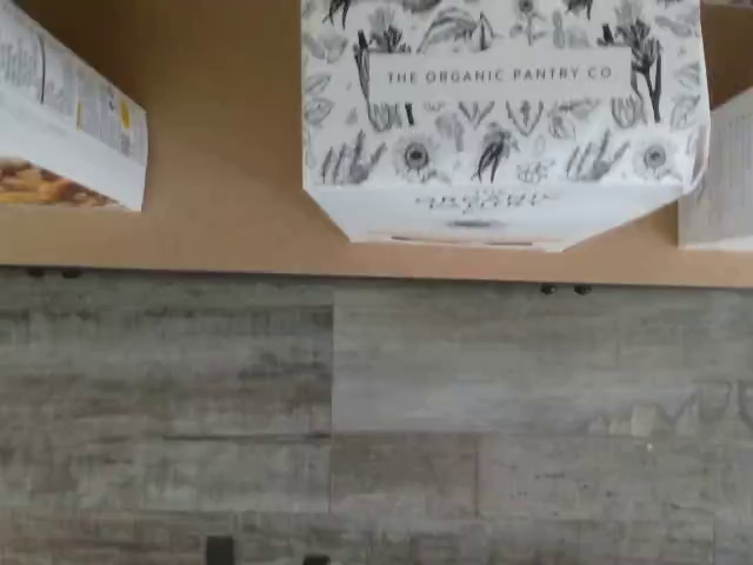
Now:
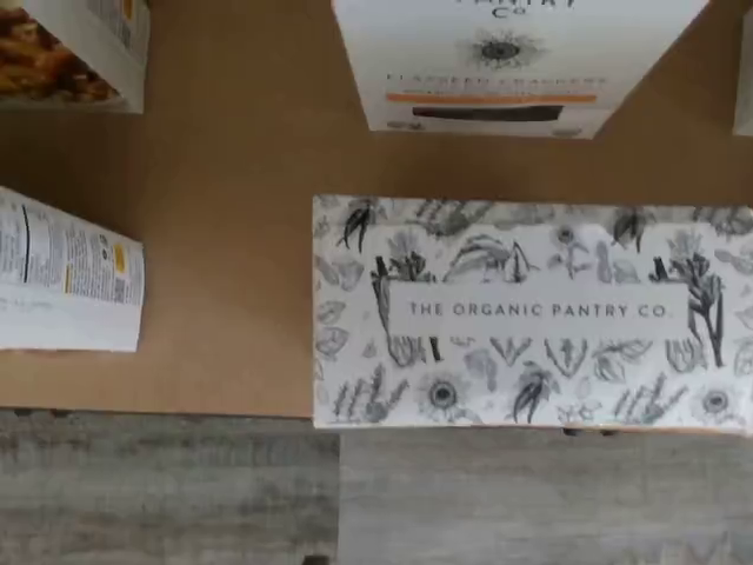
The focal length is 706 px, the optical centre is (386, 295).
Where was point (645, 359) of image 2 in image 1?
[593, 117]
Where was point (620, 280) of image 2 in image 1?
[572, 45]
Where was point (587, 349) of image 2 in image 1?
[543, 109]
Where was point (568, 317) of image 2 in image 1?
[527, 80]
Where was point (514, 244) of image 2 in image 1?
[481, 15]
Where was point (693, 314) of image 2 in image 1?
[635, 74]
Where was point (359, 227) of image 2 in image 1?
[343, 5]
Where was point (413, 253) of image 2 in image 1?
[390, 27]
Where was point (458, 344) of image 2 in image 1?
[430, 109]
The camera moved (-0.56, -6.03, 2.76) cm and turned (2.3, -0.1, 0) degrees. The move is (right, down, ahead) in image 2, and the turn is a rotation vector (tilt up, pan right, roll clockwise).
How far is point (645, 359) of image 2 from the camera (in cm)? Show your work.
Same point in image 1: (593, 117)
Lens distortion: small
Corrected for the turn = (593, 117) rotated by (-2.3, 0.1, 0) degrees = (592, 147)
Disparity in y = 147 - 359 = -212 px
Pixels from centre = 147 - 295 = -148 px
Depth = (focal length * move down - pixels from centre * move ahead) / disparity = (706 * (-6.03) - (-148) * 2.76) / (-212) = (-4257.18 - (-408.48)) / (-212) = -3848.7 / (-212) = 18.2 cm
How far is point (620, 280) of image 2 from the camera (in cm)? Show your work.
Same point in image 1: (572, 45)
Lens distortion: small
Corrected for the turn = (572, 45) rotated by (-2.3, 0.1, 0) degrees = (571, 76)
Disparity in y = 76 - 280 = -204 px
Pixels from centre = 76 - 295 = -219 px
Depth = (focal length * move down - pixels from centre * move ahead) / disparity = (706 * (-6.03) - (-219) * 2.76) / (-204) = (-4257.18 - (-604.44)) / (-204) = -3652.74 / (-204) = 17.9 cm
